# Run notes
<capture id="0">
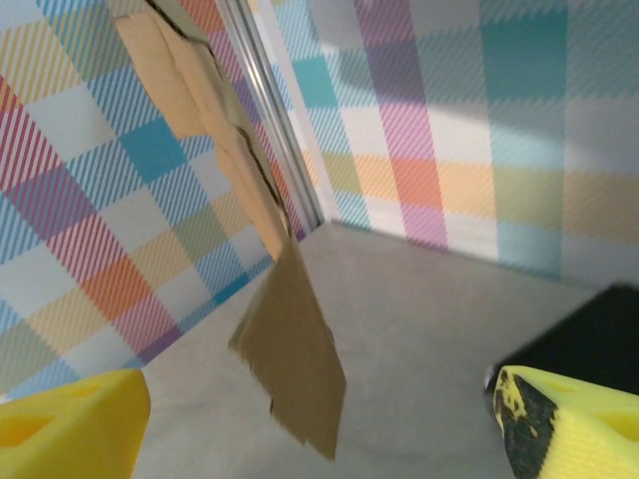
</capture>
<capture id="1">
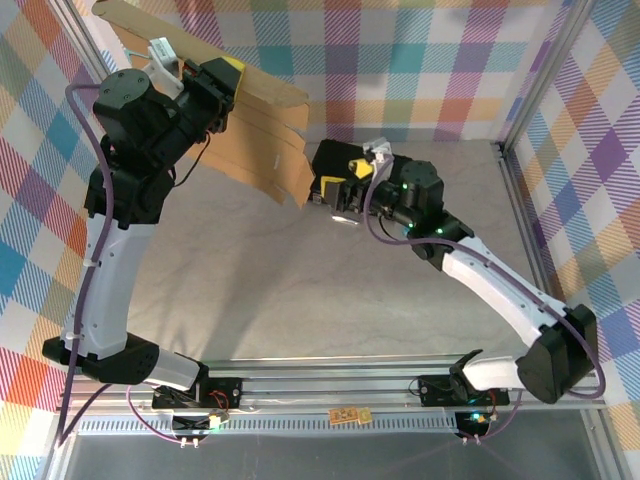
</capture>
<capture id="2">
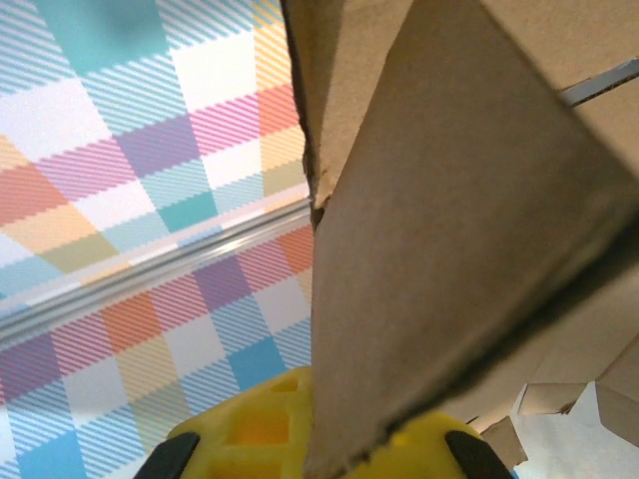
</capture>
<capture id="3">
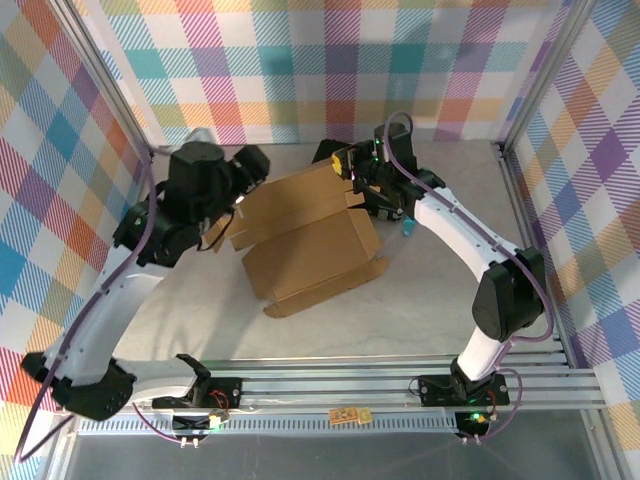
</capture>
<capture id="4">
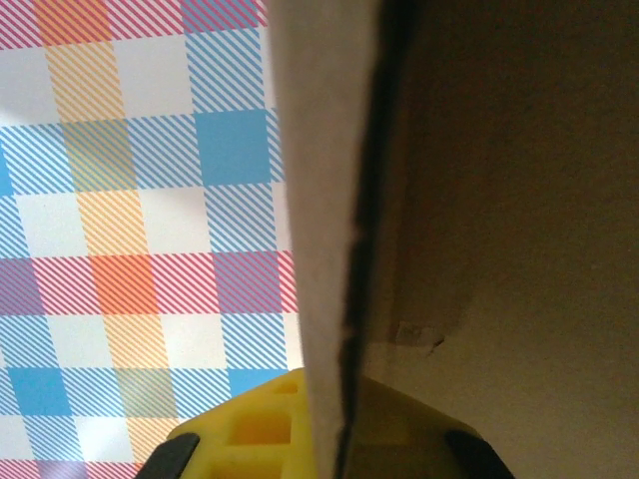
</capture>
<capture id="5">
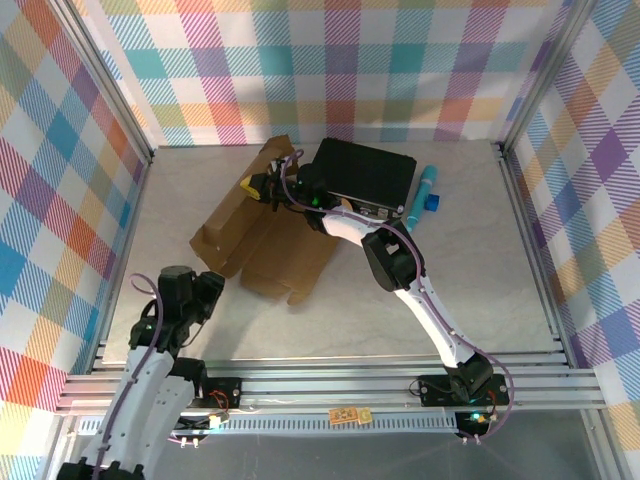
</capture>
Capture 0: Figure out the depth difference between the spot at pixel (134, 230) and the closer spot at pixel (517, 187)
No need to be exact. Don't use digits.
fifteen centimetres
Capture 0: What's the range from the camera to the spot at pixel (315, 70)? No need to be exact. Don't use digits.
sixty-six centimetres
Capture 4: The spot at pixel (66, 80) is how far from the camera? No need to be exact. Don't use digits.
forty-seven centimetres
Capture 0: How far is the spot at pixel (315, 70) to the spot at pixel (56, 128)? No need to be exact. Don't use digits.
forty-one centimetres
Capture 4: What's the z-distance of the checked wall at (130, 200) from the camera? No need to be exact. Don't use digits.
fifty-one centimetres
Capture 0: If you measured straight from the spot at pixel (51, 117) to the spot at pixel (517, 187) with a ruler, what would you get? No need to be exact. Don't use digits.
sixty-six centimetres
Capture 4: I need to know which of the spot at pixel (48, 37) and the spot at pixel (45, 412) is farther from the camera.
the spot at pixel (45, 412)
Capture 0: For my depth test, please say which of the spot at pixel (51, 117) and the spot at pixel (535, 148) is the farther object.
the spot at pixel (51, 117)
